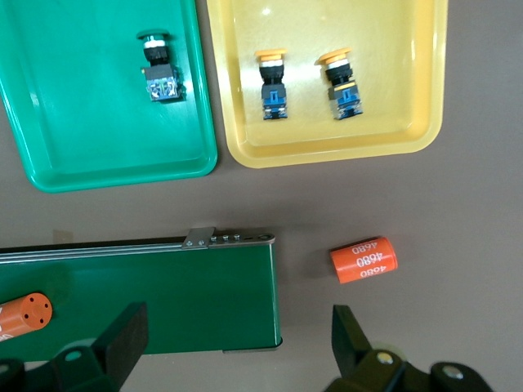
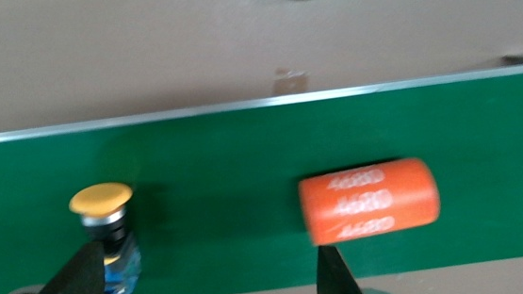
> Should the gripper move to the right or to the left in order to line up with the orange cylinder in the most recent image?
right
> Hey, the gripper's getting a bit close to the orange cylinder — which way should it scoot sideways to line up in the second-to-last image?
right
